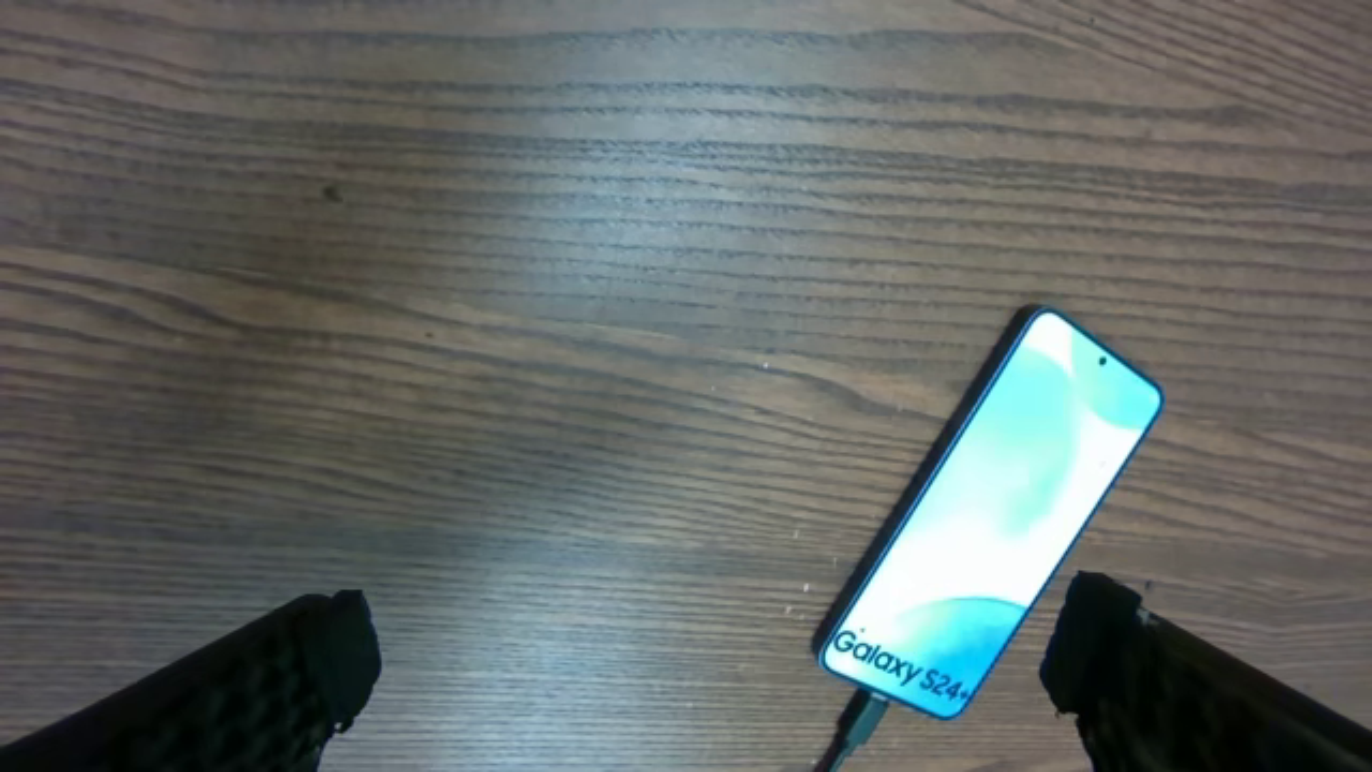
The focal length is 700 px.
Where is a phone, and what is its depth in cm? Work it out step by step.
Location: (1060, 408)
Edge pixels: (874, 691), (1100, 344)
Size in the image = sqrt((1100 - 874)**2 + (691 - 344)**2) = 414 px
True size ~ 15.5 cm
Depth = focal length * true size / size in the image = 700 * 15.5 / 414 = 26.2 cm
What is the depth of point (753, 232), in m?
0.22
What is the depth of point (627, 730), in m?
0.26
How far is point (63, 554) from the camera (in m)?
0.20
